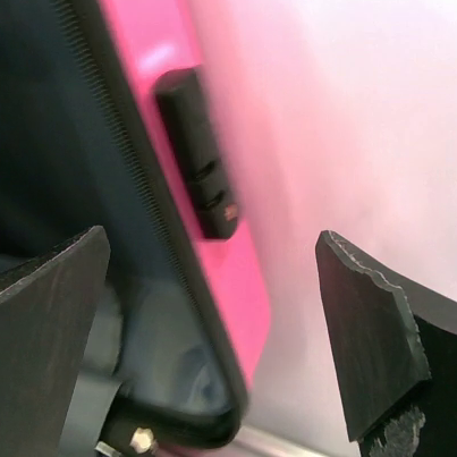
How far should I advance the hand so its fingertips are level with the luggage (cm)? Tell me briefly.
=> Approx. 17.9 cm.
